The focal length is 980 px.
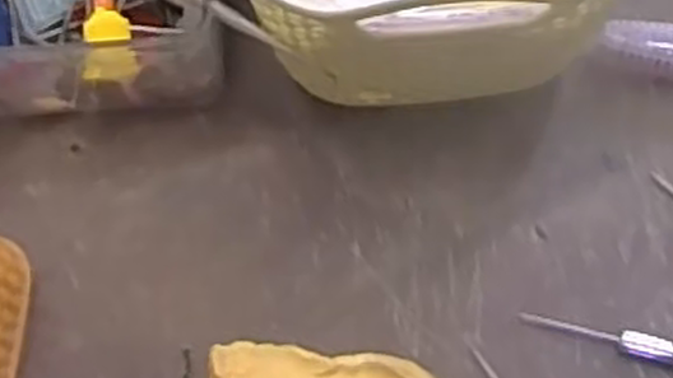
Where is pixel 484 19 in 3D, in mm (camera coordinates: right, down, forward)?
(40, -46, 260)

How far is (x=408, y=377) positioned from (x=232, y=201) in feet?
0.274

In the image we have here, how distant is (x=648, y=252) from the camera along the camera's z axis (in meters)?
0.306

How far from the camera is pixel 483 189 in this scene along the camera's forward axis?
0.316 meters

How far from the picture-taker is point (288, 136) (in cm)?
32.6

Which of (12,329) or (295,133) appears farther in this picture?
(295,133)

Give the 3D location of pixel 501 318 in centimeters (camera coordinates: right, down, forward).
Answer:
(5.1, 4.0, 30.1)

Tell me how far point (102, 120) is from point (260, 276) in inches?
3.13

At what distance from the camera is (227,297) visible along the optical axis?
1.013ft

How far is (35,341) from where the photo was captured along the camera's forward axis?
0.306 meters

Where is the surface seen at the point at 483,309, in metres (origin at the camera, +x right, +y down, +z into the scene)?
(0.045, 0.037, 0.303)

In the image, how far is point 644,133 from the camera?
319 mm

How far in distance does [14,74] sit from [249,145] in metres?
0.079

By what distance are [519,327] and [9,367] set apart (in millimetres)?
154

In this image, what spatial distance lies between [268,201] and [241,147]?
0.071ft

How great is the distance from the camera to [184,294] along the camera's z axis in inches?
12.18

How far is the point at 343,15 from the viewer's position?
24.7 centimetres

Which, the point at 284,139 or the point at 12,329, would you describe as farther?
the point at 284,139

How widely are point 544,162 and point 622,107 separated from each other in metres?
0.033

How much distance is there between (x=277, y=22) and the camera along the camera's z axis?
0.283 meters
